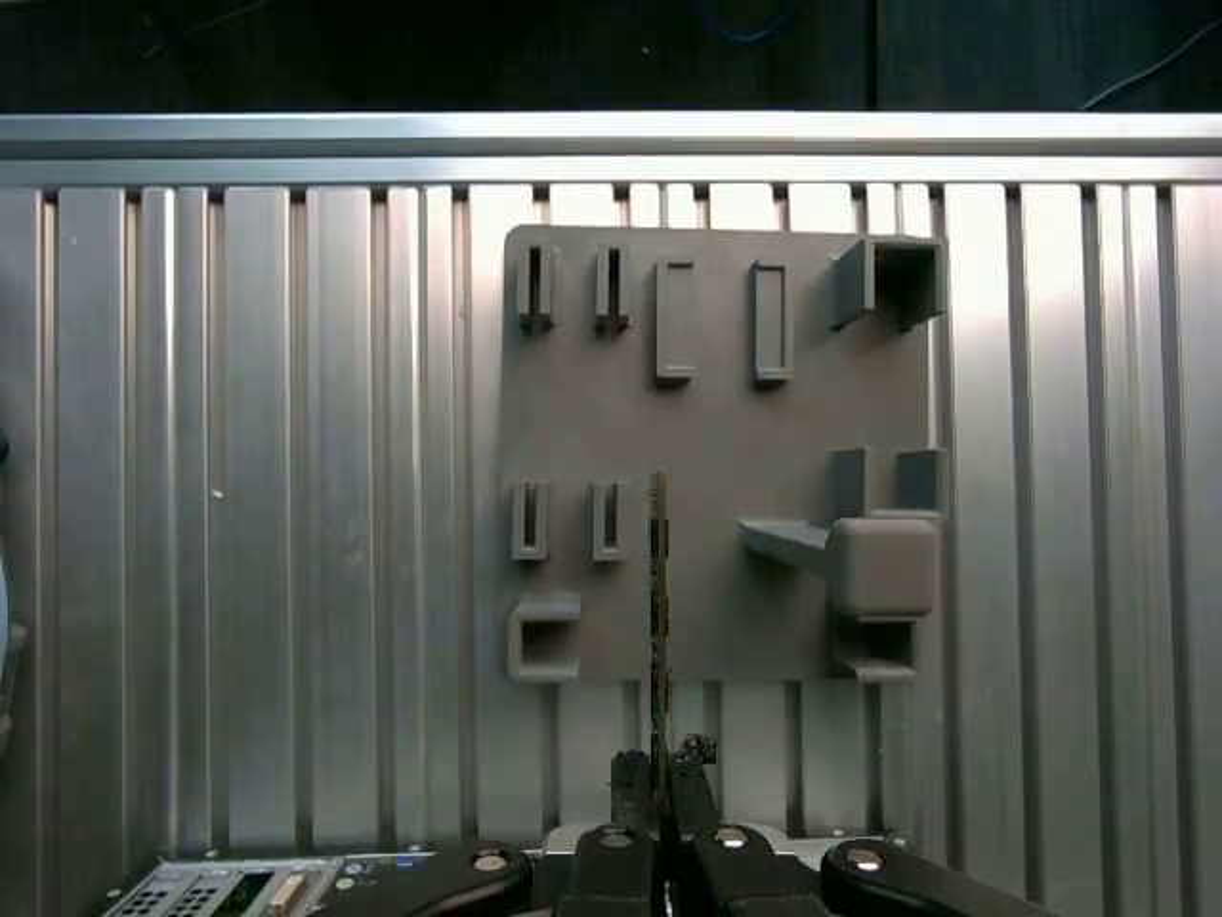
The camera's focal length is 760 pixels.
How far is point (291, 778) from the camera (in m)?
0.360
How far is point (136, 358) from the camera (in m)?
0.362
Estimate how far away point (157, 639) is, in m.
0.360
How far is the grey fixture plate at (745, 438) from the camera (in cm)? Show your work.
Real span ≈ 21.6 cm
Edge pixels: (713, 678), (725, 232)
Span in pixels = √((725 - 713)² + (678 - 232)²) = 446 px
Depth = focal length × real span / span in pixels = 760 × 21.6 / 446 = 36.8 cm
